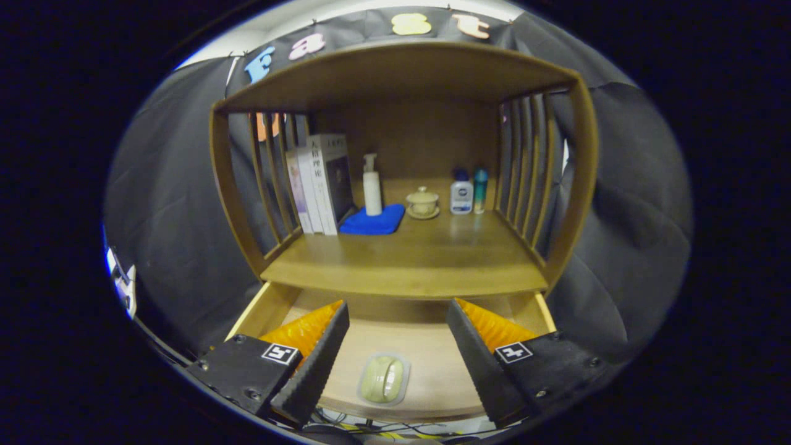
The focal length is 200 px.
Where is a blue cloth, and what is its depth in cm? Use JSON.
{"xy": [372, 220], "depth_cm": 49.8}
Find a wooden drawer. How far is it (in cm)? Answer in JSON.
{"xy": [432, 347], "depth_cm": 27.6}
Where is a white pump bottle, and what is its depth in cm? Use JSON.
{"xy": [372, 185], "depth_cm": 51.8}
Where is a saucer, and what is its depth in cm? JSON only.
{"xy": [424, 215], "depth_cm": 51.2}
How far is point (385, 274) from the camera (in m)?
0.325
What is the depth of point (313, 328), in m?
0.095
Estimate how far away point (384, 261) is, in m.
0.361
